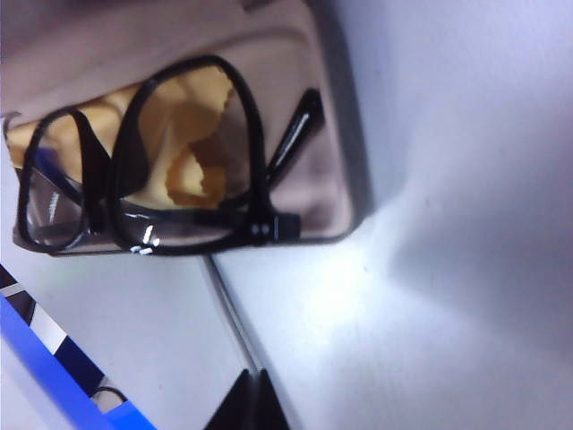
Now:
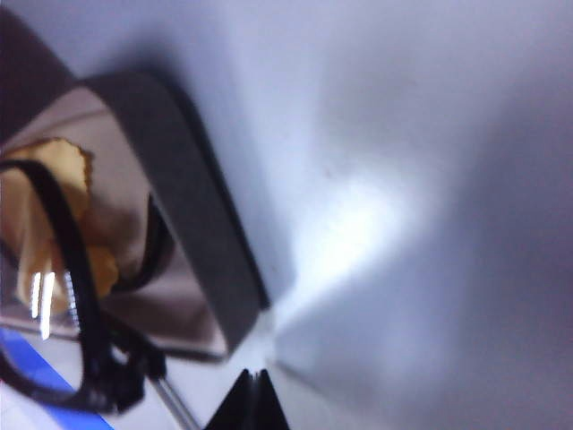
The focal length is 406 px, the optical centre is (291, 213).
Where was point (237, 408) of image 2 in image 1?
on the gripper
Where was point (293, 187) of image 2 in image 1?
[393, 209]
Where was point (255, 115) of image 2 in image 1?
[374, 156]
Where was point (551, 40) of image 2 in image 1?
out of view
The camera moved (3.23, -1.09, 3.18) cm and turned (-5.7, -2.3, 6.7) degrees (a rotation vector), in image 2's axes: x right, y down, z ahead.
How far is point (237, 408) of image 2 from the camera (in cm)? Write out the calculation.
Same point in image 1: it moves with the camera, so can't triangulate
Estimated depth: about 8.1 cm
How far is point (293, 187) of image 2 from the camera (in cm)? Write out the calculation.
Same point in image 1: (393, 209)
Lens distortion: small
Without the rotation = (393, 209) rotated by (5.7, 2.3, -6.7) degrees = (408, 155)
Disparity in x = 408 - 293 = 115 px
Pixels from centre = 408 - 291 = 117 px
Depth = (focal length * move right - pixels from centre * move ahead) / disparity = (406 * 3.23 - 117 * 3.18) / 115 = (1311.38 - 372.06) / 115 = 939.32 / 115 = 8.2 cm
